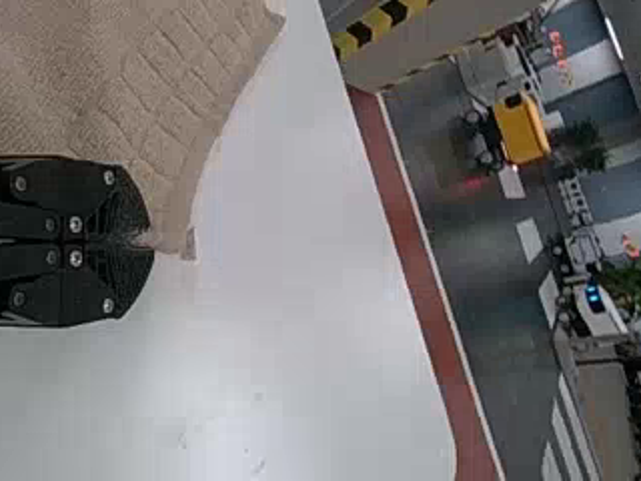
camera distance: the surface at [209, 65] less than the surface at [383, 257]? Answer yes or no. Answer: yes
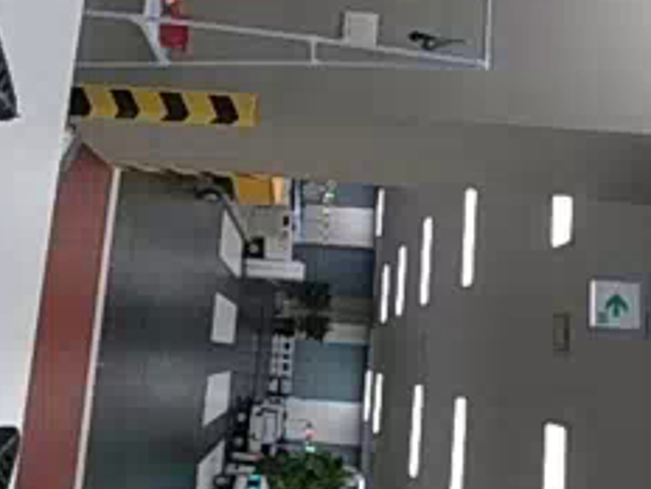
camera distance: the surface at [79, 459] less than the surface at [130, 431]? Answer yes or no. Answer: yes
